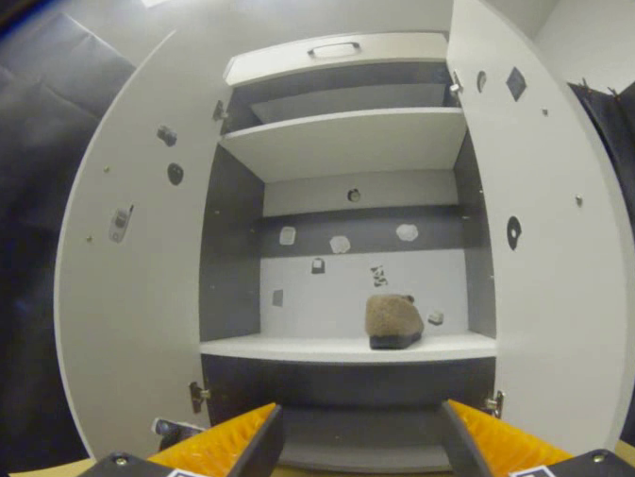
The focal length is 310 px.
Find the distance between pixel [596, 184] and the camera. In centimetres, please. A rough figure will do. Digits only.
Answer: 13
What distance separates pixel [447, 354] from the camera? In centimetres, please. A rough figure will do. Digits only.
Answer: 36
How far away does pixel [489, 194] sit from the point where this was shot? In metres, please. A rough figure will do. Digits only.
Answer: 0.38
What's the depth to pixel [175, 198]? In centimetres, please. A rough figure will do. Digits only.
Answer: 45
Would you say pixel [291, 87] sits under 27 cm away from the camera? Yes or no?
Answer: no
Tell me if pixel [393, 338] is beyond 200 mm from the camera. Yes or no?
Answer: yes
